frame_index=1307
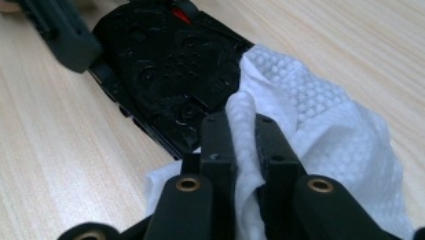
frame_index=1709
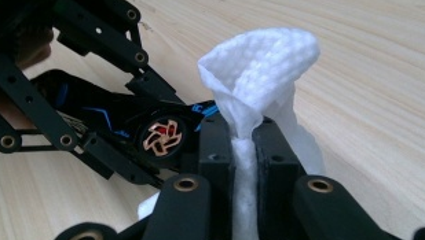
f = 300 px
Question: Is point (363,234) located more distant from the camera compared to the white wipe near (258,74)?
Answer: no

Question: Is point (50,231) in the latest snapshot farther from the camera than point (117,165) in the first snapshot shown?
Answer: yes

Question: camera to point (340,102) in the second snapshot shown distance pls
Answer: roughly 196 millimeters

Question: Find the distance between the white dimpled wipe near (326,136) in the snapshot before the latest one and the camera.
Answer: roughly 113 millimeters

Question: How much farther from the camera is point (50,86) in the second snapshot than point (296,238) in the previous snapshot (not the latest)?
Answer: 87 millimeters

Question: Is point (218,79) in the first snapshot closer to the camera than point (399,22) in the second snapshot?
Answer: yes

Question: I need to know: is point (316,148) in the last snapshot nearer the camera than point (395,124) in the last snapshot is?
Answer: yes

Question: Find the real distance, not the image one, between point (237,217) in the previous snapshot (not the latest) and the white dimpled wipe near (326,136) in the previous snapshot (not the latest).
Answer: roughly 52 millimeters

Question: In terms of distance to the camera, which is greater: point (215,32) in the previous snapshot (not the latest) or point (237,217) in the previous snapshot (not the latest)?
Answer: point (215,32) in the previous snapshot (not the latest)

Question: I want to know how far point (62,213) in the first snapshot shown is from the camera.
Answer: roughly 142 millimeters

